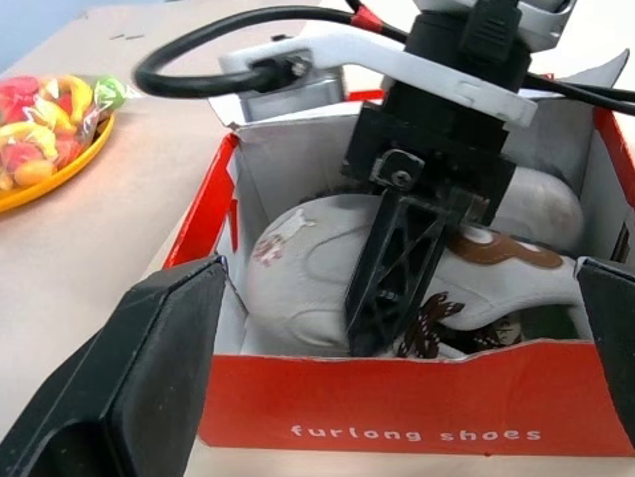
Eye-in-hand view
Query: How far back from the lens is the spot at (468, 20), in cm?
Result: about 15.9 centimetres
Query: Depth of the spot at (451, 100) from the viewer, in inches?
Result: about 6.2 inches
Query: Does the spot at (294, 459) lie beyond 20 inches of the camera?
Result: no
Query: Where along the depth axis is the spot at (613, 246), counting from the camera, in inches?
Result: about 8.2 inches
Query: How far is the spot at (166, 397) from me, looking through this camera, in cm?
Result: about 7.2 centimetres
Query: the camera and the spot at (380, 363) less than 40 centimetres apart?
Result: yes
